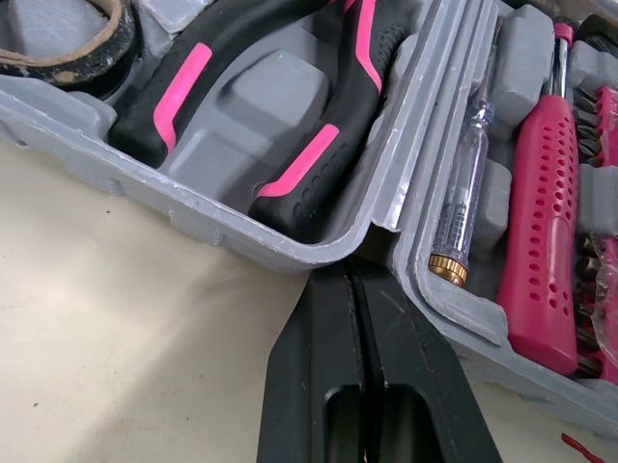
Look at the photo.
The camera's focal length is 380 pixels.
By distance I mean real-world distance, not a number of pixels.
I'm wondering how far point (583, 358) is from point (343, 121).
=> 3.5in
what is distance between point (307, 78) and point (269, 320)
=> 2.7in
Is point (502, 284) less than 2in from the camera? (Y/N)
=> N
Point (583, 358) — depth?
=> 3.9in
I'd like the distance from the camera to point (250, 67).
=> 4.2in
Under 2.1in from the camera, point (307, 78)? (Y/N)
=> N
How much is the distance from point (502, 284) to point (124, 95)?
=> 4.4in
